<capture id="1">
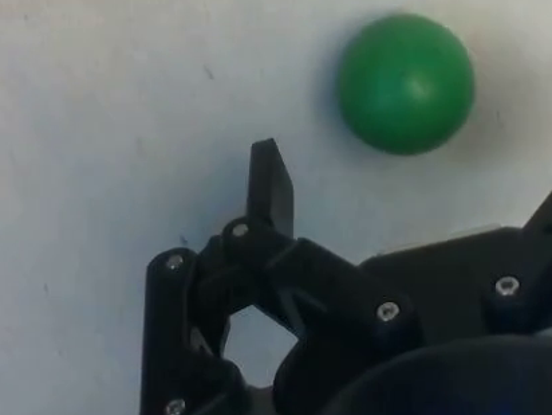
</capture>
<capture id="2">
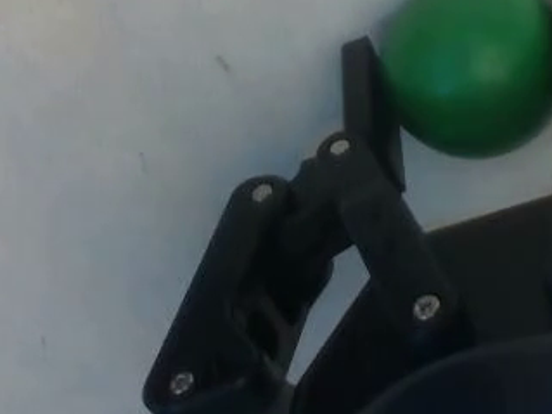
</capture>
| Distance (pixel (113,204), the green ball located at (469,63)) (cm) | 12 |
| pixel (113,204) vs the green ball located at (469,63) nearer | green ball located at (469,63) |
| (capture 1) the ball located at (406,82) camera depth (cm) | 24 |
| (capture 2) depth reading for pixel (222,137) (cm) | 28 |
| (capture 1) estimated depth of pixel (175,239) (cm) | 31 |
